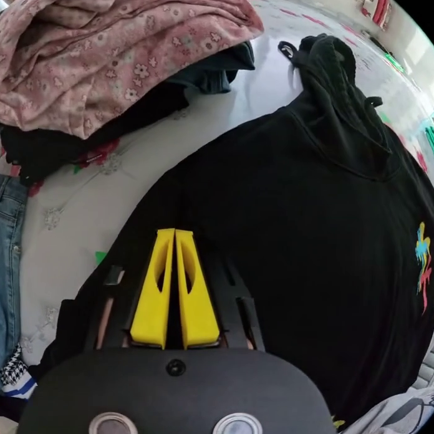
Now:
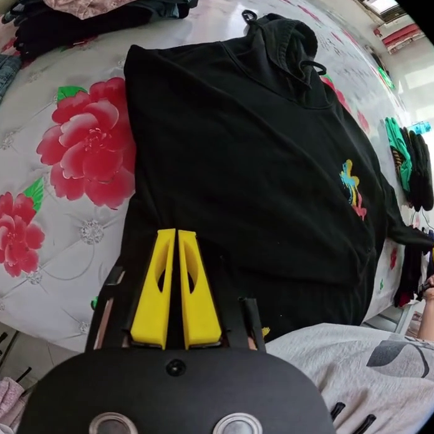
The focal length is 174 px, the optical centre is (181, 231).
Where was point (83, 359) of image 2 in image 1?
on the gripper
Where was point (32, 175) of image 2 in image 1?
hidden
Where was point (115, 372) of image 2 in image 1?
on the gripper
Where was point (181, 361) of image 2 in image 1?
on the gripper
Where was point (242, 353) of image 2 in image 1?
on the gripper
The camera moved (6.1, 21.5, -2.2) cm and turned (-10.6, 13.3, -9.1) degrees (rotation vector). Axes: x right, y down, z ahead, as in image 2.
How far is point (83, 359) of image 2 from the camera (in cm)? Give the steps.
In image 1: it moves with the camera, so can't triangulate
Estimated depth ≈ 4.5 cm
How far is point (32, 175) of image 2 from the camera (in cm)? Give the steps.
In image 1: hidden, so can't triangulate
Estimated depth ≈ 19.3 cm
